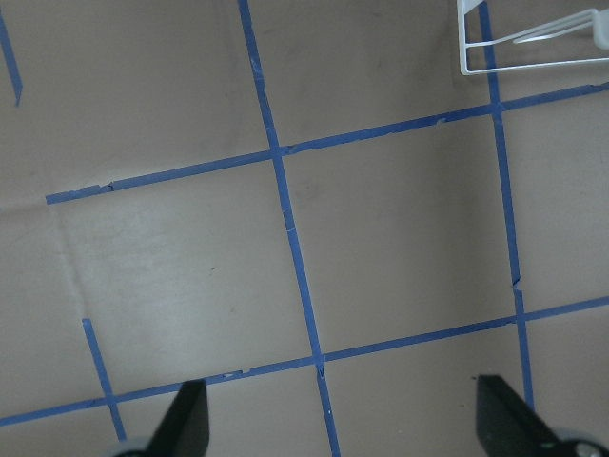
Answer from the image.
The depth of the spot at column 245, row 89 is 45.9cm.
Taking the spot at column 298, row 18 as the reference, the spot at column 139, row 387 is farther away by 6.8cm.
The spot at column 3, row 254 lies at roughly 48.3cm from the camera.
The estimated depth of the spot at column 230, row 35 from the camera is 44.9cm.
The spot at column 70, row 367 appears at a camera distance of 50.9cm.
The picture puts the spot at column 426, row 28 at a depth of 45.2cm.
